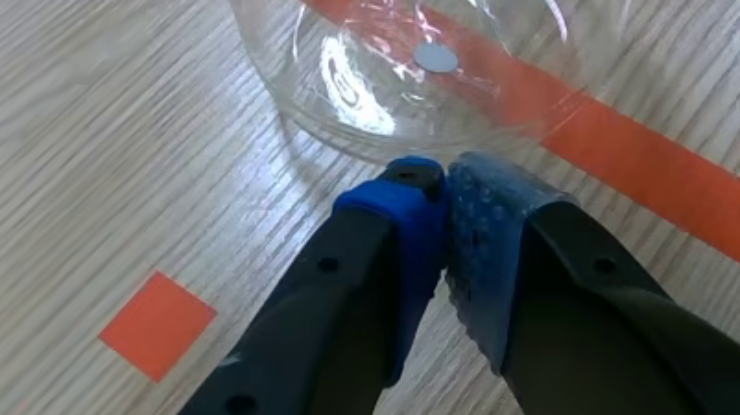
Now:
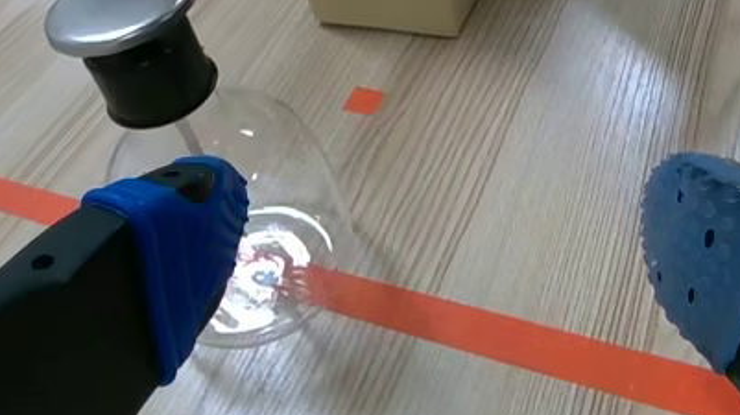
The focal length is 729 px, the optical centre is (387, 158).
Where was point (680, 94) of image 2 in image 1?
out of view
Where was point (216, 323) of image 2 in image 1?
[340, 108]
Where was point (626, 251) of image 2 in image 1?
out of view
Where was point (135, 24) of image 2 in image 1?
out of view
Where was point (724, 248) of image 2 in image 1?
on the gripper
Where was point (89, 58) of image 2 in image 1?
out of view
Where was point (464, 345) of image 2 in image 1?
out of view
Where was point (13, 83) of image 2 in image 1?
out of view
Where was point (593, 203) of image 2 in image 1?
out of view
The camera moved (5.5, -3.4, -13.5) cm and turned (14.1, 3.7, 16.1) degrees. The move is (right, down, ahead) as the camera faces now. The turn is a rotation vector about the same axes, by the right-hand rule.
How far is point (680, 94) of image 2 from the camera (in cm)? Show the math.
Match in image 1: out of view, so can't triangulate
Depth: about 35.3 cm
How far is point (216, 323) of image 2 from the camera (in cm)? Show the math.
Match in image 1: (340, 108)
Lens distortion: small
With the camera's turn undone = (340, 108) rotated by (-14.1, -3.7, -16.1) degrees = (305, 309)
Shift in x = 305 - 216 = 89 px
Pixels from centre = 305 - 387 = -82 px
Depth = (focal length * move right - pixels from centre * move ahead) / shift = (729 * 5.5 - (-82) * (-13.5)) / 89 = (4009.5 - 1107) / 89 = 2902.5 / 89 = 32.6 cm
